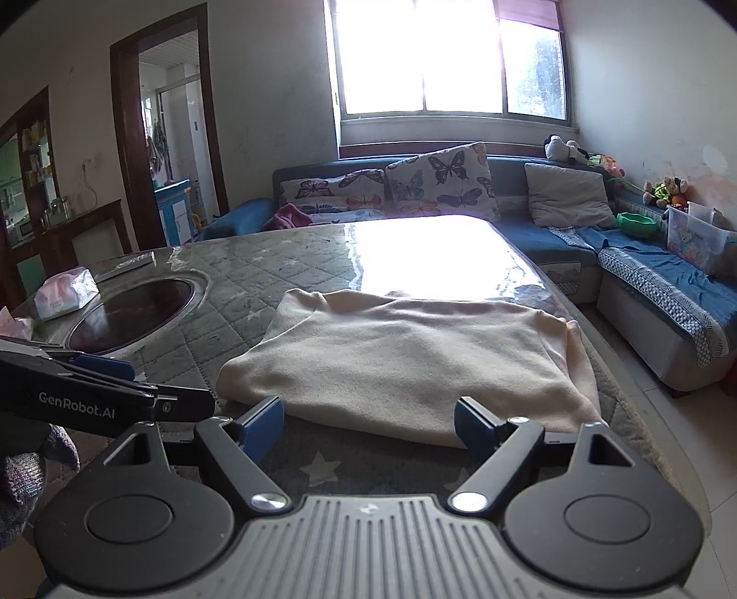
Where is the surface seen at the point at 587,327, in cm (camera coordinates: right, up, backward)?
(22.3, -0.8, -30.3)

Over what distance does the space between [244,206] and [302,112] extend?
71.7cm

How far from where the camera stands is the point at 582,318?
0.318 meters

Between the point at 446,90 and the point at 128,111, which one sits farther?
the point at 446,90

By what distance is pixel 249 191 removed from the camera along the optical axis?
2050mm

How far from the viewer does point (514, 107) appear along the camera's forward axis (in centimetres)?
235.2

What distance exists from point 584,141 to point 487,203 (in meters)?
1.491

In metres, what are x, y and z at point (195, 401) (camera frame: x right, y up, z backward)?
(-0.086, -0.040, -0.151)

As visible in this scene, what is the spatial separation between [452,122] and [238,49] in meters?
1.694

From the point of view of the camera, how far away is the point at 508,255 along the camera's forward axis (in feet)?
1.586

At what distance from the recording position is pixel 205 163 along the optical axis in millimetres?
3889

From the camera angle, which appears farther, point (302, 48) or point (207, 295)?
point (302, 48)

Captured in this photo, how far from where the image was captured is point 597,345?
0.278 metres

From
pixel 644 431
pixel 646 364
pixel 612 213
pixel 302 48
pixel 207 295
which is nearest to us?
pixel 644 431

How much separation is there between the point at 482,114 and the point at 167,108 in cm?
366.5

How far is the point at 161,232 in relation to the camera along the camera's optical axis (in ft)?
7.889

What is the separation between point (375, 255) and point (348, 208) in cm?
142.6

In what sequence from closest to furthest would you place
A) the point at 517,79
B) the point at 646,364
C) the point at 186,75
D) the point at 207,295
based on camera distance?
the point at 207,295
the point at 646,364
the point at 517,79
the point at 186,75

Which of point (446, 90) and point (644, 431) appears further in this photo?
point (446, 90)

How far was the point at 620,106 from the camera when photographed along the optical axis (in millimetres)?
1606

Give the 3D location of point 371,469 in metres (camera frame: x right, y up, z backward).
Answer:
(0.001, -0.090, -0.193)

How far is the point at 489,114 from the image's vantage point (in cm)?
238.1

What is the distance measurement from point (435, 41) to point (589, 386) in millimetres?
3016
